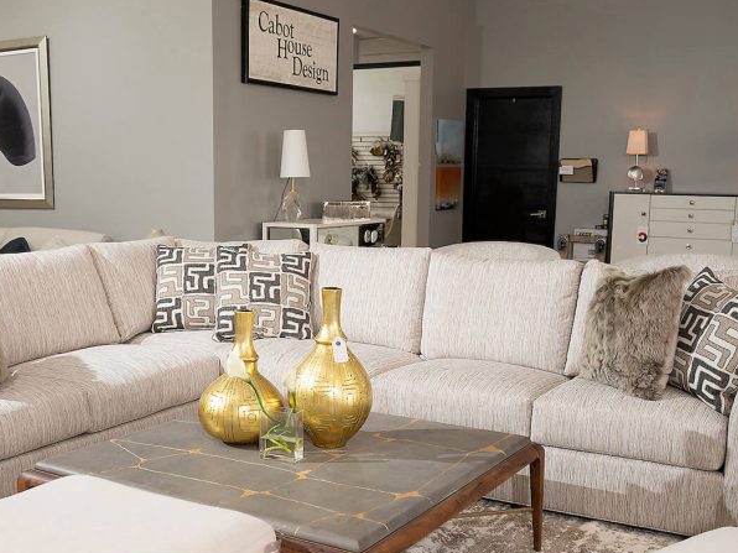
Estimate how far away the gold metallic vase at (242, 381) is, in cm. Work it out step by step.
Edges: (253, 313), (205, 431)
Actual size: about 36.5 cm
Size in the image = sqrt((253 - 205)^2 + (431 - 313)^2) = 127 px
Focal length: about 930 px
Depth = focal length * actual size / size in the image = 930 * 36.5 / 127 = 267.3 cm
